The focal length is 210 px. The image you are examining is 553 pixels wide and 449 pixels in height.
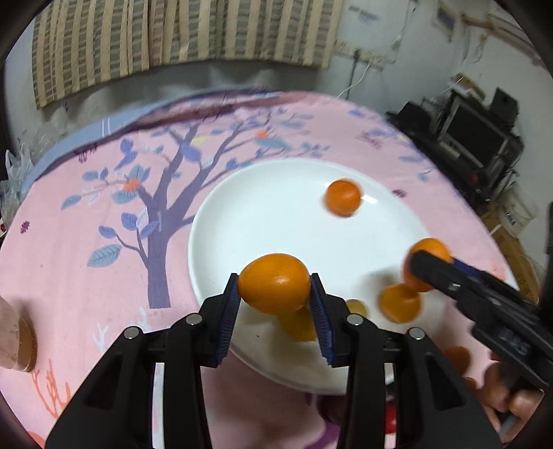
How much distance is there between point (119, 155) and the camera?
0.898 feet

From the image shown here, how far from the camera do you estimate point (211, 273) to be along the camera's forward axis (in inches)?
6.34

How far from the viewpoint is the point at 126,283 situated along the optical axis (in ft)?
0.522

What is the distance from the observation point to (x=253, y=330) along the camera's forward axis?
144 millimetres

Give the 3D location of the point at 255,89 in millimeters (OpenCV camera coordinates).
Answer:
(-42, -318, 417)

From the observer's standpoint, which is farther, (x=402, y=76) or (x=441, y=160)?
(x=402, y=76)

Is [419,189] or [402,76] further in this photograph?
[402,76]

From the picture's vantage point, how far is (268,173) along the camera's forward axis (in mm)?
247

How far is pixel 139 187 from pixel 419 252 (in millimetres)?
309

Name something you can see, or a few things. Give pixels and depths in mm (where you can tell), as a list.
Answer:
- smooth orange-yellow fruit (275, 283): 100 mm
- brown-lidded jar (17, 332)
- white plate (263, 214): 226 mm
- pink patterned tablecloth (104, 214): 202 mm

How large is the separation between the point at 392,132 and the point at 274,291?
1.943ft

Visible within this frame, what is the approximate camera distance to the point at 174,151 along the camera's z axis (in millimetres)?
296

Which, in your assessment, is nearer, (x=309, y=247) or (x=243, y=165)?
(x=309, y=247)

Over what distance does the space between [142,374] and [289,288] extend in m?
0.077

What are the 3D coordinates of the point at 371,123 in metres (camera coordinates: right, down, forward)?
(0.280, -0.299, 0.512)

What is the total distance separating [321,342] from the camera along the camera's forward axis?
8.1cm

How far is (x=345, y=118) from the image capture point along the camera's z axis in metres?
0.493

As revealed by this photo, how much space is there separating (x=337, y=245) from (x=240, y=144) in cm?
22.2
